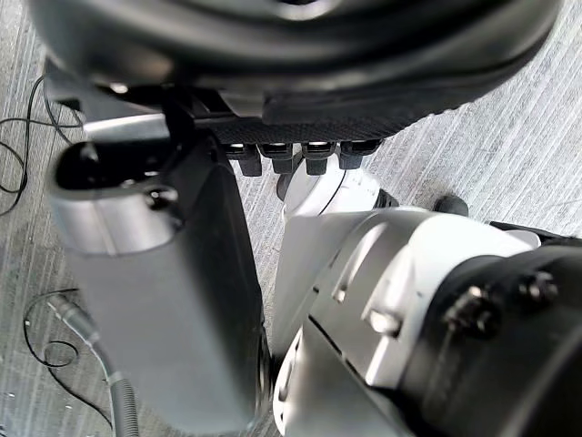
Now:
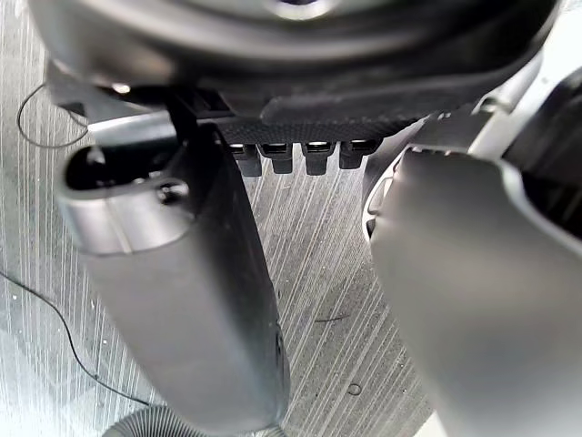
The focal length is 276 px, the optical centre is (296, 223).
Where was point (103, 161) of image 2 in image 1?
on the gripper
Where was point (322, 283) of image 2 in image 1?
hidden
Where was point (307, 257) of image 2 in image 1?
hidden
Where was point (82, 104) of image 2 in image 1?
on the gripper
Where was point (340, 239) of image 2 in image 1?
hidden
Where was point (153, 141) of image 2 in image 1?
on the gripper
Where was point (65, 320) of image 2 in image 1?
out of view
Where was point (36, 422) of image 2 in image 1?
out of view
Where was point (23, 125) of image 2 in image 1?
out of view
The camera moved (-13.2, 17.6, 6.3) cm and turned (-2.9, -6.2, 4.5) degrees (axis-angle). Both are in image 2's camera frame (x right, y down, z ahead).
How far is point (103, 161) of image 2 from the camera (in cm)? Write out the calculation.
Match in image 1: it moves with the camera, so can't triangulate
Depth by eye ≈ 4.9 cm
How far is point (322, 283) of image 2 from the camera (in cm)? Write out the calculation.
Match in image 1: hidden, so can't triangulate
Depth by eye ≈ 70.3 cm
